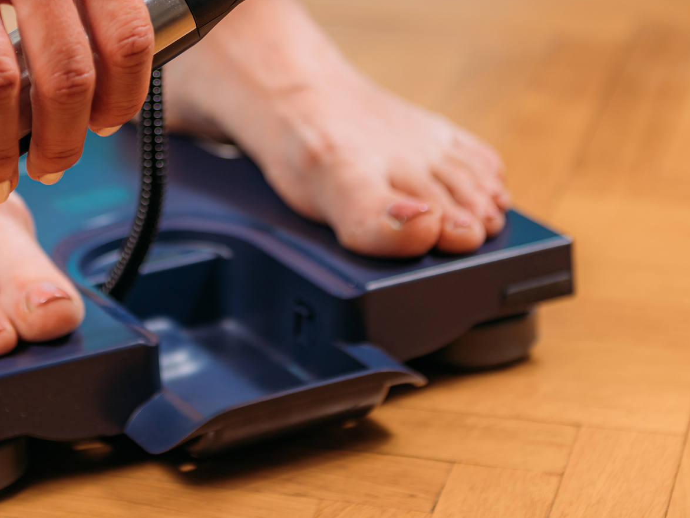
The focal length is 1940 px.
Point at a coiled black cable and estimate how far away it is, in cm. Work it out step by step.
Position in the image: (148, 193)
Endpoints: (122, 300), (159, 68)
Span in the image = √((159 - 122)² + (300 - 68)²) = 235 px
True span ≈ 10.6 cm
Depth = focal length × true span / span in the image = 1940 × 10.6 / 235 = 87.5 cm
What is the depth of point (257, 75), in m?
1.022
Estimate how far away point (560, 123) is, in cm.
118.6
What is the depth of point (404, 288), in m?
0.887
